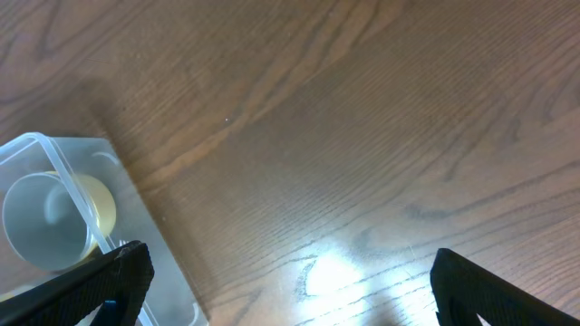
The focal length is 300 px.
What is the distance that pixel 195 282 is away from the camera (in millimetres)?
396

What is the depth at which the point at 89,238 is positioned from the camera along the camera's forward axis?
0.334 meters

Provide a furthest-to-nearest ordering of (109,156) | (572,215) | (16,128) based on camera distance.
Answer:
(16,128)
(109,156)
(572,215)

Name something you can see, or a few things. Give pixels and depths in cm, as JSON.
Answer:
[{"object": "grey cup", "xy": [41, 222], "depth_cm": 38.0}, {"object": "yellow cup", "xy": [100, 204], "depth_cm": 32.6}]

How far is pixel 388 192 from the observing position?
335 millimetres

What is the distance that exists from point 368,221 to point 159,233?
27.2 centimetres

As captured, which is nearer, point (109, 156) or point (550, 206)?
point (550, 206)

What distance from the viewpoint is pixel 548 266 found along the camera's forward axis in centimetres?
31.5

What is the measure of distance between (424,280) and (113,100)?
44.6 cm

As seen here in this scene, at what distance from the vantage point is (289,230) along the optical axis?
362 mm

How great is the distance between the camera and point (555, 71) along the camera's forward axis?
0.291 metres

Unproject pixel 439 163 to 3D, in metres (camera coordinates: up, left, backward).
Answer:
(-0.002, -0.167, -0.322)

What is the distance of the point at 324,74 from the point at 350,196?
142mm

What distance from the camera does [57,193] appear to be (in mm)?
375

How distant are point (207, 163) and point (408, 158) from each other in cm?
23.8

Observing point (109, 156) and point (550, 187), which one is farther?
point (109, 156)

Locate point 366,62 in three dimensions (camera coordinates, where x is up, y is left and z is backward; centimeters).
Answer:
(10.9, -8.7, -32.1)

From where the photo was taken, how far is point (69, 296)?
0.066 meters
